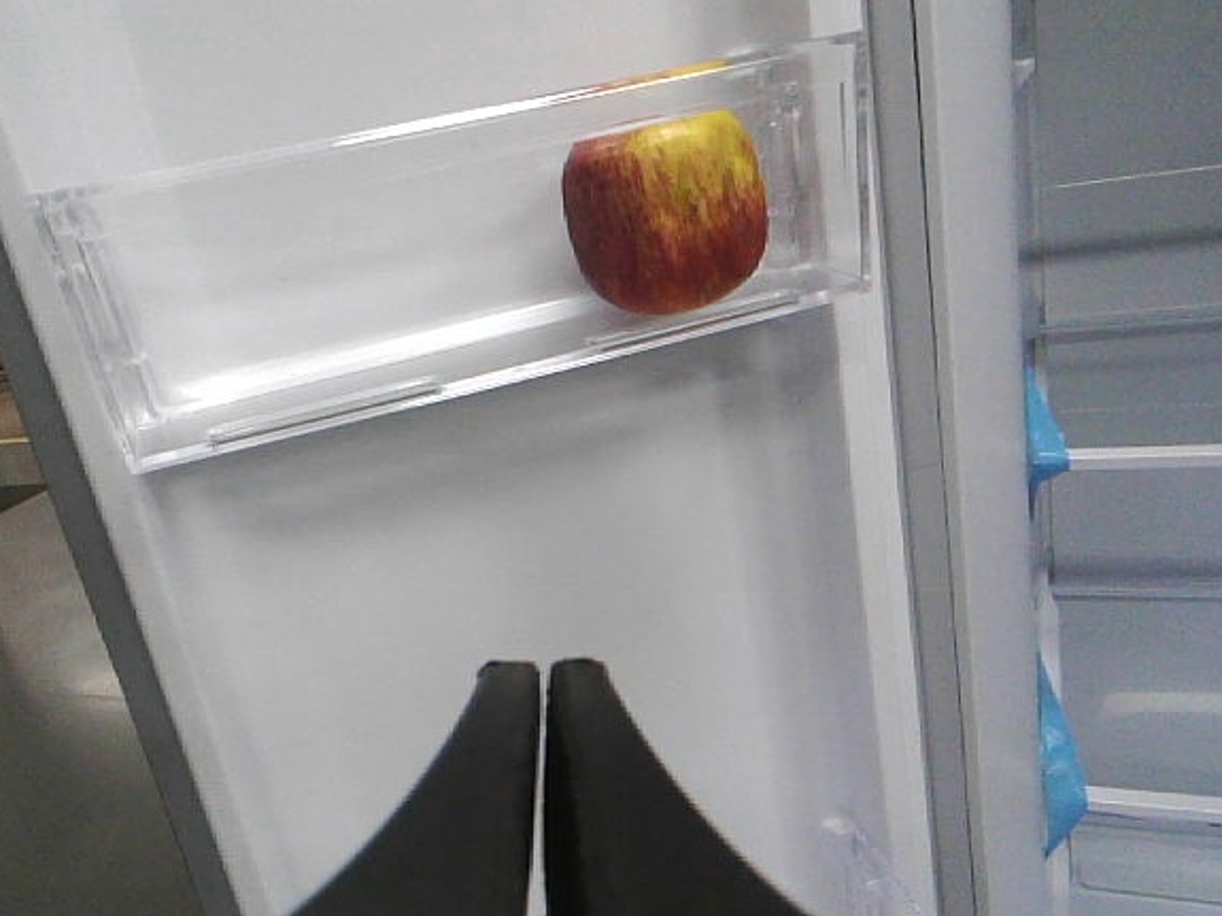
Would a person carrying the apple over to the fridge at (360, 453) have to move it toward the right or the left side of the photo?
left

Is the apple narrow enough to be grasped by fingers that can open only to 1 in? Return a boolean.
false

Starting from the apple, which way in the image do you go to reach the fridge at (360, 453): up or down?
down

